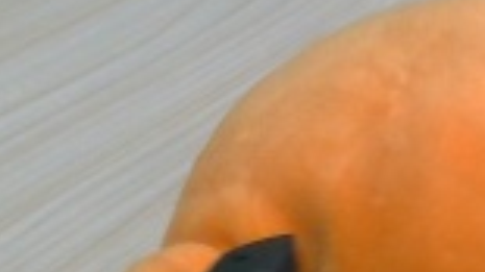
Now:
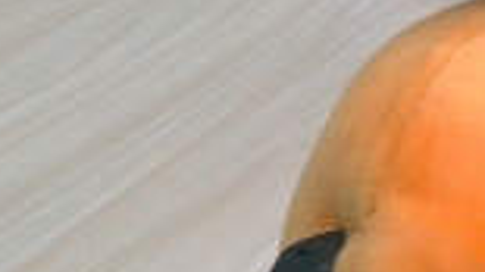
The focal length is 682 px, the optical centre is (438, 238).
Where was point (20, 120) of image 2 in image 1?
[90, 90]
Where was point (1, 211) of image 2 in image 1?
[74, 179]
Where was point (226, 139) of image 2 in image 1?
hidden
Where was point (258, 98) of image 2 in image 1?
hidden
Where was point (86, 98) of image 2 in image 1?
[156, 70]
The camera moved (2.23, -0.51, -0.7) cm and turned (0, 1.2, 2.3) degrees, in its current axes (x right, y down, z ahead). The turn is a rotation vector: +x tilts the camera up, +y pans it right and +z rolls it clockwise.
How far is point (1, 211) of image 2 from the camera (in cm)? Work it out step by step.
Match in image 1: (74, 179)
Lens distortion: small
Without the rotation = (74, 179) rotated by (0, -1.2, -2.3) degrees = (53, 193)
Shift in x = 53 - 1 = 52 px
Pixels from centre = 53 - 438 = -385 px
Depth = (focal length * move right - pixels from centre * move ahead) / shift = (682 * 2.23 - (-385) * (-0.7)) / 52 = (1520.86 - 269.5) / 52 = 1251.36 / 52 = 24.1 cm
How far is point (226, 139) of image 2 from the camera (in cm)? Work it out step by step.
Match in image 1: hidden, so can't triangulate
Depth by eye ~ 25.5 cm
